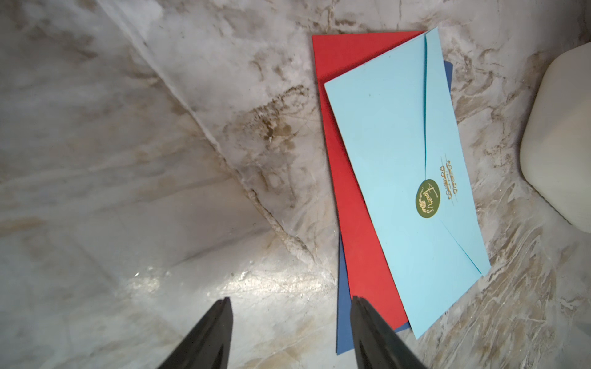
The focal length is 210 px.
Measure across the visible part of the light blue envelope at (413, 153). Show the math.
True span ≈ 23.1 cm
Edges: (379, 56), (463, 293)
Span in the image = √((463 - 379)² + (293 - 56)²) = 251 px
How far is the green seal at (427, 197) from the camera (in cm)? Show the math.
True span ≈ 3.2 cm
Edges: (425, 217), (430, 179)
Span in the image = √((430 - 425)² + (217 - 179)²) = 38 px
Distance from the camera = focal length · true span / span in the image = 210 · 3.2 / 38 = 17.7 cm
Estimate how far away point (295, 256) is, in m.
0.142
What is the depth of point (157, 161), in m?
0.109
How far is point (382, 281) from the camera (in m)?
0.172
